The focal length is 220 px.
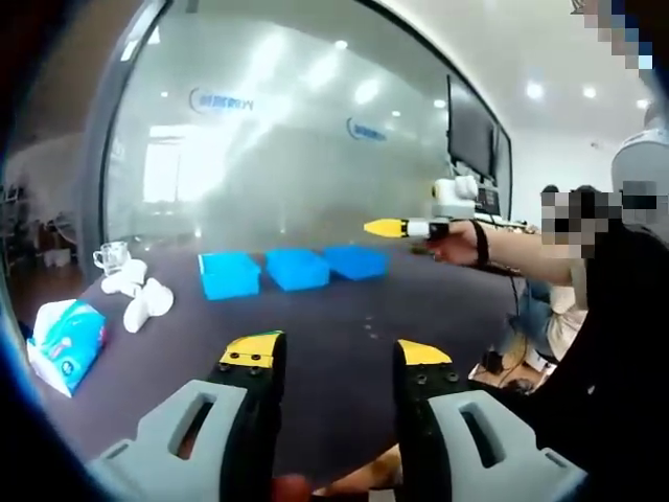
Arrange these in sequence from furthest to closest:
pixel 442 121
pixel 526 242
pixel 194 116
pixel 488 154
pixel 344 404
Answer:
1. pixel 442 121
2. pixel 488 154
3. pixel 194 116
4. pixel 526 242
5. pixel 344 404

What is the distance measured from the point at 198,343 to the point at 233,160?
1.953 ft

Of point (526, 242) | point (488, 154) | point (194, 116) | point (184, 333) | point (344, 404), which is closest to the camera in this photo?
point (344, 404)

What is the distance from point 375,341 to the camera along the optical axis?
0.948ft

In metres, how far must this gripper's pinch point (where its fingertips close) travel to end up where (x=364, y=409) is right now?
0.121

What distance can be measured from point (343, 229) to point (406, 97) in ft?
2.814

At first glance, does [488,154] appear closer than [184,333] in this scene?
No

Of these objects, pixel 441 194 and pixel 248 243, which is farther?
pixel 248 243

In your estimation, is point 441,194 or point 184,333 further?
point 441,194

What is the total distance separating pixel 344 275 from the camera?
1.846 ft

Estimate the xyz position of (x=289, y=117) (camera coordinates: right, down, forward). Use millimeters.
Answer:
(-191, -456, 708)

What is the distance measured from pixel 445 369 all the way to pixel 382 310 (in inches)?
12.77

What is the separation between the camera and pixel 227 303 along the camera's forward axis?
35.3cm

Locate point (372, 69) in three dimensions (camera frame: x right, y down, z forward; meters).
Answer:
(0.160, -0.876, 0.868)

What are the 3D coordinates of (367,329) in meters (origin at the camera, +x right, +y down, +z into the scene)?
(0.041, 0.135, 0.321)

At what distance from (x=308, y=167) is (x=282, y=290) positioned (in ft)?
1.718

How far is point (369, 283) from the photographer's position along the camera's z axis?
520mm

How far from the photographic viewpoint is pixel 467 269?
691mm

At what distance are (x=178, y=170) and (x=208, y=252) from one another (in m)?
0.290

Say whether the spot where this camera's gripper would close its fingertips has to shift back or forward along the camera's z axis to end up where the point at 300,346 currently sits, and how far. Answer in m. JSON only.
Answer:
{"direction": "forward", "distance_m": 0.142}

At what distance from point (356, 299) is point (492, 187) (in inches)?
56.62

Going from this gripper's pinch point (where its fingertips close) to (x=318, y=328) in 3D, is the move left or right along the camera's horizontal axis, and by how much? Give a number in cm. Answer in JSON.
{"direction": "left", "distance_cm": 3.2}

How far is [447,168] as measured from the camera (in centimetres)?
140.5

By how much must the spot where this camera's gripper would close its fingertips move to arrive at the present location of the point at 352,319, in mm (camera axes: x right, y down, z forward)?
(22, 77, 227)

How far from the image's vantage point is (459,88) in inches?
27.26

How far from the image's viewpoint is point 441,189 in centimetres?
32.4

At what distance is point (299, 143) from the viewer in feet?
2.489
